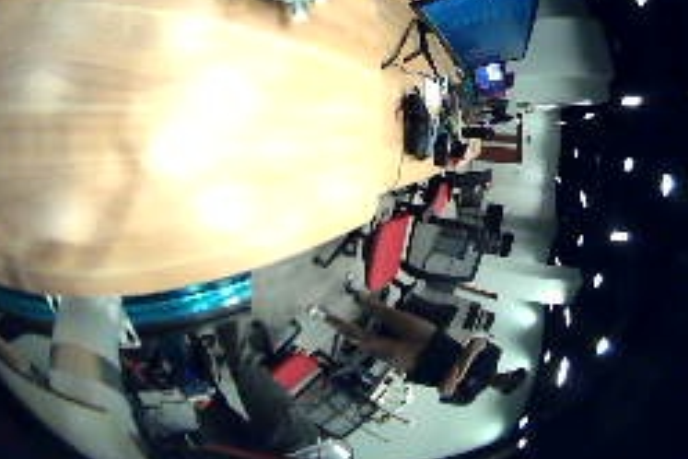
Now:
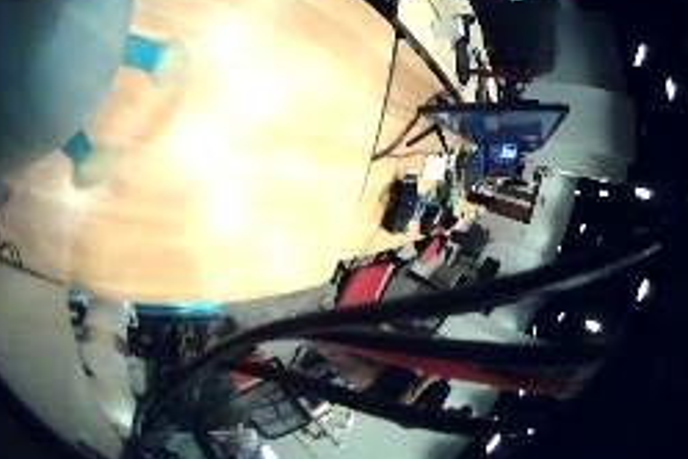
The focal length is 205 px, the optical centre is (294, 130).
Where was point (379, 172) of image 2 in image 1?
[388, 86]
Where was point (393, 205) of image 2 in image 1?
[411, 123]
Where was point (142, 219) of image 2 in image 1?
[106, 122]
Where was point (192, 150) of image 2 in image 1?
[181, 12]
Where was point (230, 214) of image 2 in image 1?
[242, 105]
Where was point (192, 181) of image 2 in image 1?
[182, 52]
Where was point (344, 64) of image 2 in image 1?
out of view
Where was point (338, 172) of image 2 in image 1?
[354, 65]
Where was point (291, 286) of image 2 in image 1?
[337, 226]
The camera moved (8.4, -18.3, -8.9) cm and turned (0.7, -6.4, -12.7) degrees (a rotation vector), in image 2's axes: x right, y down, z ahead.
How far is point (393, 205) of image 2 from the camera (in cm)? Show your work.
Match in image 1: (411, 123)
Lens distortion: too large to triangulate
Depth: about 65.0 cm
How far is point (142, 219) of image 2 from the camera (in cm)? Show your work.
Match in image 1: (106, 122)
Lens distortion: too large to triangulate
Depth: about 26.1 cm
